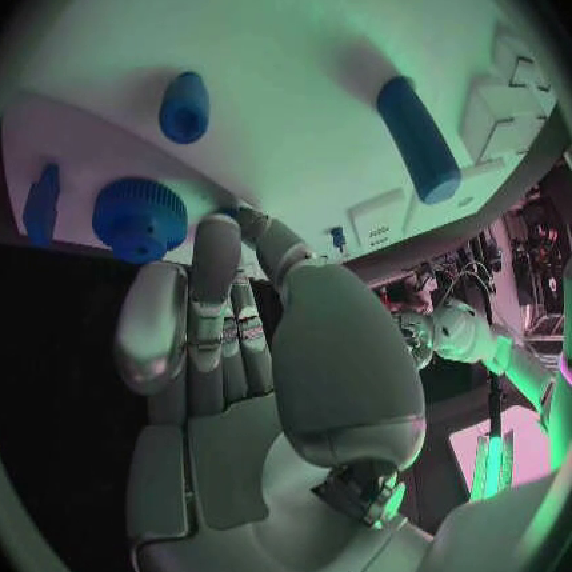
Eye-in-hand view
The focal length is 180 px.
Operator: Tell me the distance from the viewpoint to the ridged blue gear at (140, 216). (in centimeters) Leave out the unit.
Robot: 7.5
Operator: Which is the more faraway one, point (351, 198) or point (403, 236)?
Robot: point (403, 236)
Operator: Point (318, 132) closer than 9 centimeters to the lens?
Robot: yes
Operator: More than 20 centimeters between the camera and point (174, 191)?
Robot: no
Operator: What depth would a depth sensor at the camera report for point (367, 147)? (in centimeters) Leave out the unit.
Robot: 7.8
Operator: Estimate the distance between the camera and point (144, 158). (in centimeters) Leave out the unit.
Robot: 5.9
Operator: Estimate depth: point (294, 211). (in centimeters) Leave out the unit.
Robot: 13.2
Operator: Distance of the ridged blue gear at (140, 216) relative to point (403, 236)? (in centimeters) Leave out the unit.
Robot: 31.3
